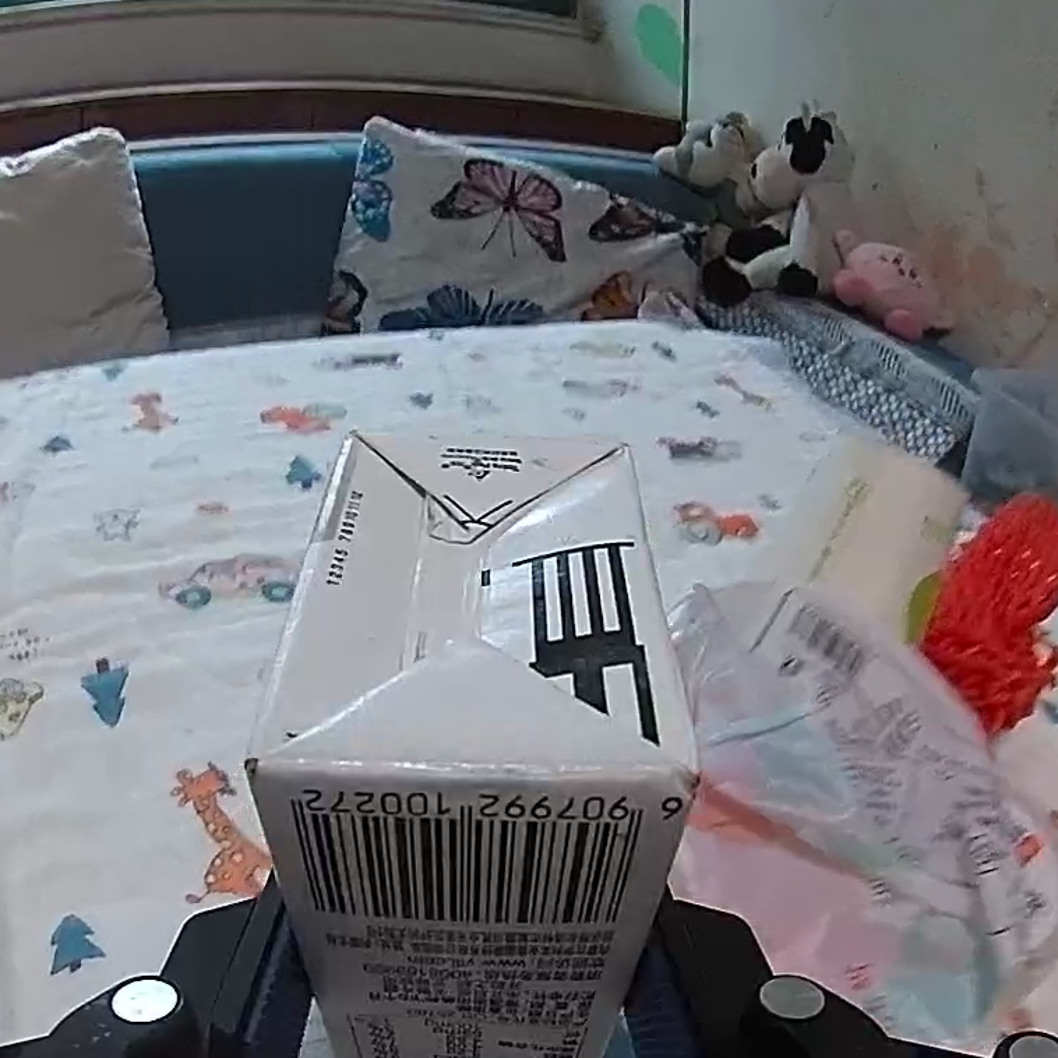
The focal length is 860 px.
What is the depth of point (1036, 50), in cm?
84.4
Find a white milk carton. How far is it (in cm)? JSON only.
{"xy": [472, 748], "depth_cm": 7.9}
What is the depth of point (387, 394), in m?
0.470
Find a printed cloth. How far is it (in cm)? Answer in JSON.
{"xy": [69, 553], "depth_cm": 32.3}
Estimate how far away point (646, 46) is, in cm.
145.3
